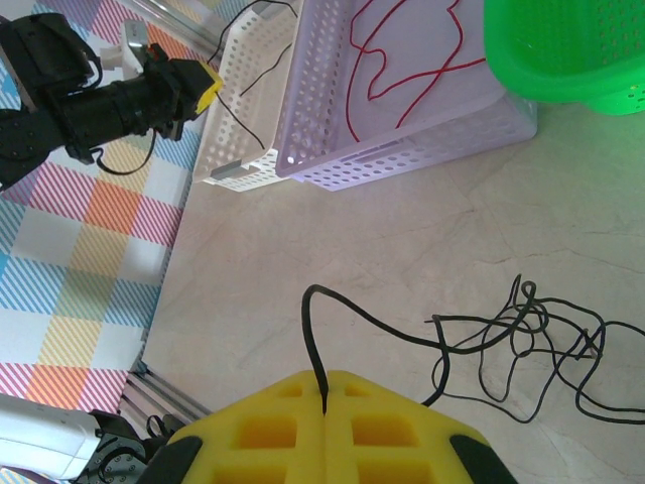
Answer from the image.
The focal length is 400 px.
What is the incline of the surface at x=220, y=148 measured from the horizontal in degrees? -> 88°
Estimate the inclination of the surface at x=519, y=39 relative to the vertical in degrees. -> 20°
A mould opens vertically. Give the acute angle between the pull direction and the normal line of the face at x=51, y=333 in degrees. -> 89°
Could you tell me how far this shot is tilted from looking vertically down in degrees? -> 49°
